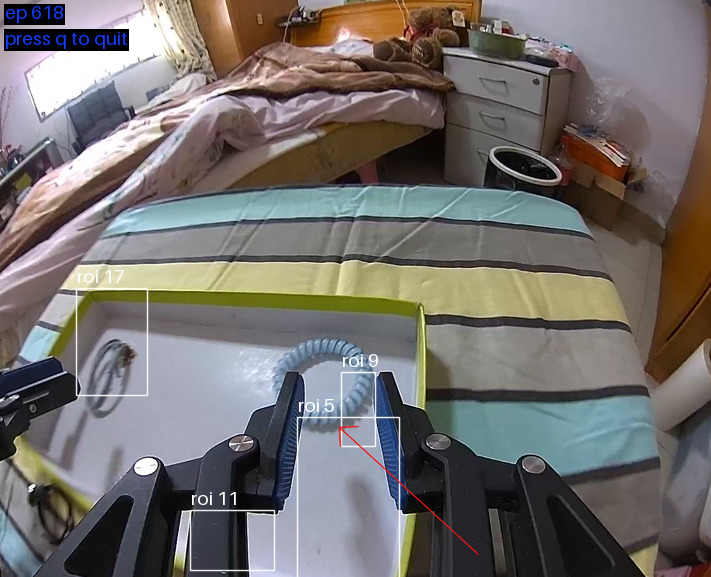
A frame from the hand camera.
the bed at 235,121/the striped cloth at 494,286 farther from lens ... the bed
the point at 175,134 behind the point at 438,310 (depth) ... 383 millimetres
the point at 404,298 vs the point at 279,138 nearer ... the point at 404,298
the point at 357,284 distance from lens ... 224 millimetres
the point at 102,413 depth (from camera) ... 163 millimetres
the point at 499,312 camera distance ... 196 millimetres
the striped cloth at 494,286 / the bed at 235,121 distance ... 720 millimetres
